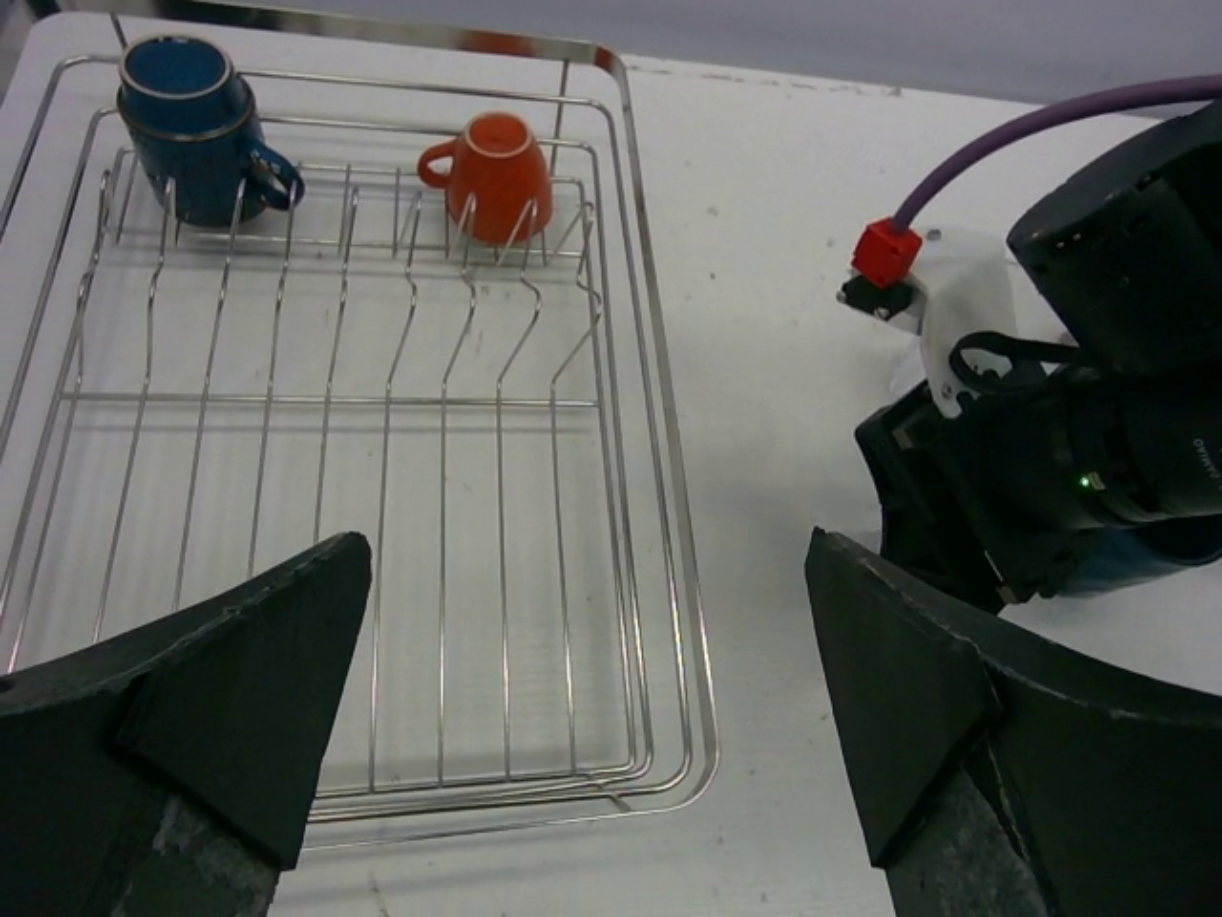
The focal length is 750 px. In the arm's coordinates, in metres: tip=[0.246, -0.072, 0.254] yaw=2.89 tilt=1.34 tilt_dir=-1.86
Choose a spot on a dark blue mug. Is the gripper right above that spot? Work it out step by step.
Dark blue mug: pixel (188, 113)
Going straight down, the gripper lands at: (517, 749)
Gap right in the picture: about -0.186 m
Gap up in the picture: about 0.275 m
Picture right, in the arm's axes = (cos(yaw), sin(yaw)) = (cos(2.89), sin(2.89)) = (-0.969, 0.249)
Picture up, in the arm's axes = (-sin(yaw), cos(yaw)) = (-0.249, -0.969)
Move = gap right * picture right + gap up * picture up = -0.186 * (-0.969, 0.249) + 0.275 * (-0.249, -0.969) = (0.112, -0.313) m
Target = tip + move = (0.246, -0.072) + (0.112, -0.313) = (0.358, -0.385) m
Distance to move = sqrt(0.112^2 + (-0.313)^2) = 0.332 m
Lined up (within 0.02 m)? 0.332 >= 0.02, so no
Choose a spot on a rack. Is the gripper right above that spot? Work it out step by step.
Rack: pixel (281, 381)
Going straight down, the gripper lands at: (517, 749)
Gap right in the picture: about -0.147 m
Gap up in the picture: about 0.193 m
Picture right, in the arm's axes = (cos(yaw), sin(yaw)) = (cos(2.89), sin(2.89)) = (-0.969, 0.249)
Picture up, in the arm's axes = (-sin(yaw), cos(yaw)) = (-0.249, -0.969)
Move = gap right * picture right + gap up * picture up = -0.147 * (-0.969, 0.249) + 0.193 * (-0.249, -0.969) = (0.094, -0.224) m
Target = tip + move = (0.246, -0.072) + (0.094, -0.224) = (0.340, -0.296) m
Distance to move = sqrt(0.094^2 + (-0.224)^2) = 0.243 m
Lined up (within 0.02 m)? 0.243 >= 0.02, so no
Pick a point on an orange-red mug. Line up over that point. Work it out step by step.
Orange-red mug: pixel (499, 167)
Going straight down, the gripper lands at: (517, 749)
Gap right in the picture: about -0.035 m
Gap up in the picture: about 0.293 m
Picture right, in the arm's axes = (cos(yaw), sin(yaw)) = (cos(2.89), sin(2.89)) = (-0.969, 0.249)
Picture up, in the arm's axes = (-sin(yaw), cos(yaw)) = (-0.249, -0.969)
Move = gap right * picture right + gap up * picture up = -0.035 * (-0.969, 0.249) + 0.293 * (-0.249, -0.969) = (-0.039, -0.293) m
Target = tip + move = (0.246, -0.072) + (-0.039, -0.293) = (0.207, -0.365) m
Distance to move = sqrt((-0.039)^2 + (-0.293)^2) = 0.296 m
Lined up already (within 0.02 m)? 0.296 >= 0.02, so no
